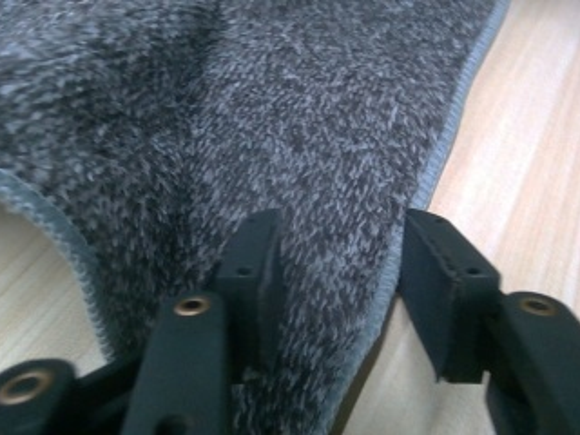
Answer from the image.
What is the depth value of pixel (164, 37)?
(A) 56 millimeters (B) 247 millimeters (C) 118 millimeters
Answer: C
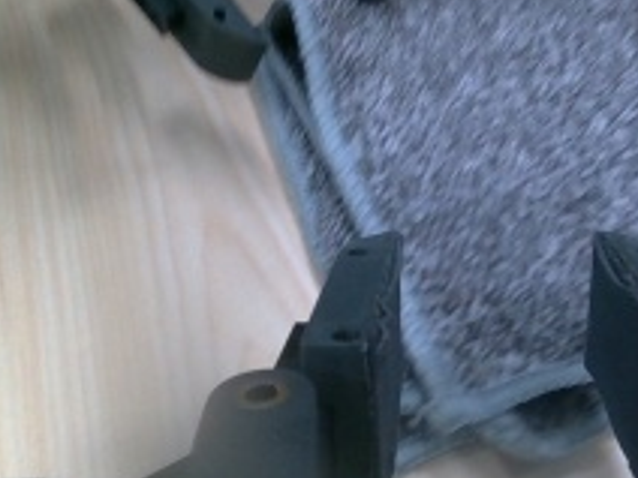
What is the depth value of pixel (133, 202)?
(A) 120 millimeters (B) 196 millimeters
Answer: B
